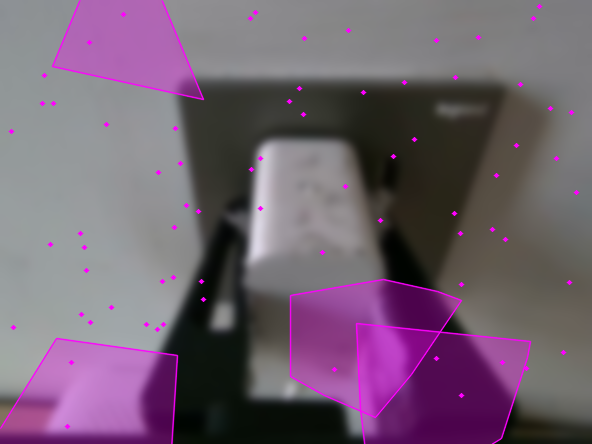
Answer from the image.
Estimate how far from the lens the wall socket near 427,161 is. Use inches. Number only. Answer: 4.7
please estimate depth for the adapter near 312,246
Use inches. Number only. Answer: 3.4
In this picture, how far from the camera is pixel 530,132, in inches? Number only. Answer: 4.8
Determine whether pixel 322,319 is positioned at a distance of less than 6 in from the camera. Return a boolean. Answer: true
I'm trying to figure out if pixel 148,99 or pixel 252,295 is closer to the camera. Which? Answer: pixel 252,295
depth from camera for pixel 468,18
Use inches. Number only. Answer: 4.1
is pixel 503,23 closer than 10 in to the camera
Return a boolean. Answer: true
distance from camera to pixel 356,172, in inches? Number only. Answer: 4.2
